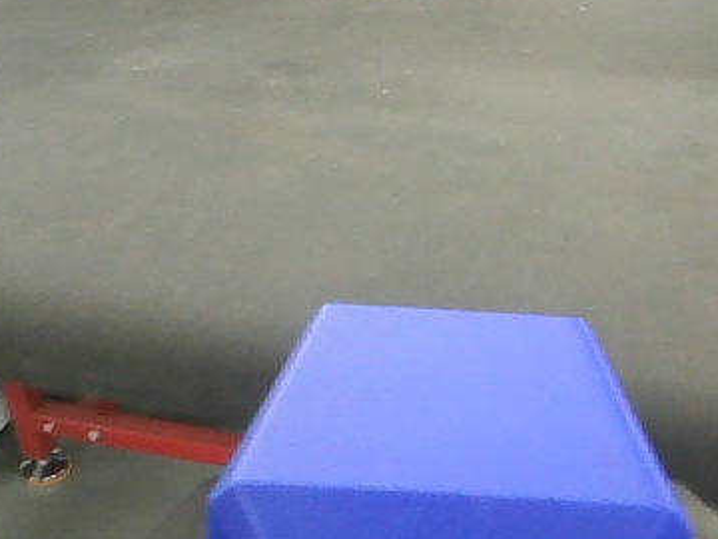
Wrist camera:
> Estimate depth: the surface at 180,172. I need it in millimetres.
867 mm
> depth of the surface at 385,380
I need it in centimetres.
11.5 cm
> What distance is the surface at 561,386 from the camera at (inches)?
4.4 in
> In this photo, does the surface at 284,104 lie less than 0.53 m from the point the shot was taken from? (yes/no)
No
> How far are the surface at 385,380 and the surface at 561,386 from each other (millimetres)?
20 mm
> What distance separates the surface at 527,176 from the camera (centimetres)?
83.9 cm
